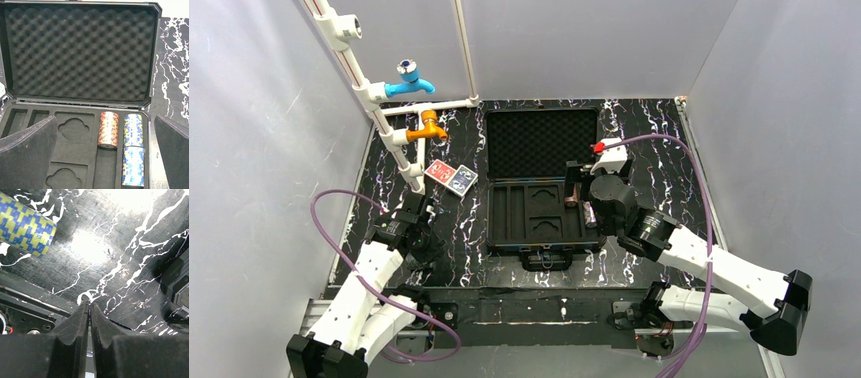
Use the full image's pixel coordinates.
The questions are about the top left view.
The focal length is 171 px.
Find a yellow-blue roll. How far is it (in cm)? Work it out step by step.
Location: (132, 130)
Opposite edges: (132, 113), (133, 146)
Size in the image = sqrt((133 - 132)**2 + (146 - 113)**2) = 33 px
Physical size ~ 6.5 cm
Depth = focal length * physical size / size in the image = 171 * 6.5 / 33 = 33.7 cm
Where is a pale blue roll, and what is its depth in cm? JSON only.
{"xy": [132, 165], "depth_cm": 30.8}
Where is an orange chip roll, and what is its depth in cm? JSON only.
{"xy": [109, 130], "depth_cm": 34.1}
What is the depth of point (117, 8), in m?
0.32
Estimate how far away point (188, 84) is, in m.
0.46
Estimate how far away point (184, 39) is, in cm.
54.3
